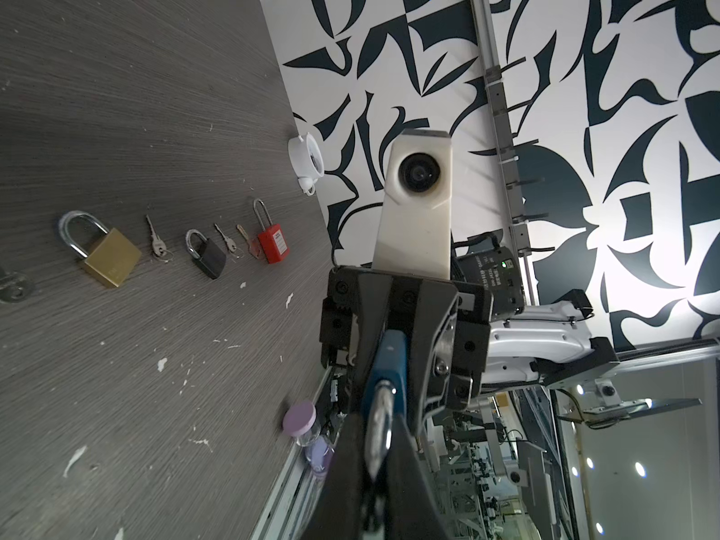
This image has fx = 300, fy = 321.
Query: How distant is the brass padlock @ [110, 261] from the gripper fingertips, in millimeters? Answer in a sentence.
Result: The gap from the gripper tips to the brass padlock @ [110, 261] is around 233 mm.
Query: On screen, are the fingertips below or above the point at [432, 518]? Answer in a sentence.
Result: In the picture, the fingertips are above the point at [432, 518].
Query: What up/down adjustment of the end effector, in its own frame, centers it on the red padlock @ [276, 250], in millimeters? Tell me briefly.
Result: The gripper should go 97 mm down.
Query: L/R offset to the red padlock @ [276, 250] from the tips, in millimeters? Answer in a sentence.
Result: Centering the tool tip on the red padlock @ [276, 250] calls for a sideways translation of 131 mm to the left.
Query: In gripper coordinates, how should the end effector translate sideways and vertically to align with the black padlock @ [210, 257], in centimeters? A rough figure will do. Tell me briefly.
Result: You'd move 17 cm to the left and 5 cm down.
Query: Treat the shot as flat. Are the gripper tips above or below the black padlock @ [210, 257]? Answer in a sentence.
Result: The gripper tips appear below the black padlock @ [210, 257] in the shot.
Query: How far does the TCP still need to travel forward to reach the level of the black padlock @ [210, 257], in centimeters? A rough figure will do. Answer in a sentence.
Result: To be level with the black padlock @ [210, 257], the gripper must still advance 23 cm.
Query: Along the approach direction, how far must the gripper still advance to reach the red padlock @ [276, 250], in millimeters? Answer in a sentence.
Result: The approach depth from the fingertips to the red padlock @ [276, 250] is about 339 mm.
